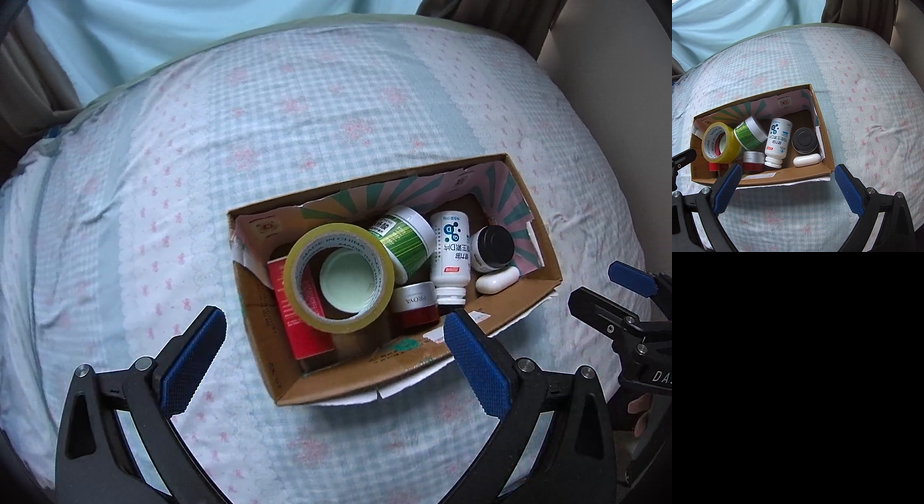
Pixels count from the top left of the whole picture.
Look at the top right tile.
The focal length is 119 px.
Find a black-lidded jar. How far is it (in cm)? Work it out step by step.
Position in the image: (804, 140)
Edge pixels: (800, 128), (808, 153)
Span in the image = sqrt((808 - 800)^2 + (153 - 128)^2) = 26 px
Actual span ≈ 5.4 cm
Distance from the camera = focal length * actual span / span in the image = 119 * 5.4 / 26 = 24.7 cm
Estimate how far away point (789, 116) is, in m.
0.30
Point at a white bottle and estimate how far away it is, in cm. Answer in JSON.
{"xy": [778, 142], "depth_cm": 24.5}
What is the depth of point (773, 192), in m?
0.26
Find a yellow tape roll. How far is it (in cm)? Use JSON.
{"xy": [731, 144], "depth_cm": 23.2}
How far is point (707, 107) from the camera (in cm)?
38.1
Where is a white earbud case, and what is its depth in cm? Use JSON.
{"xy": [806, 160], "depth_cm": 23.1}
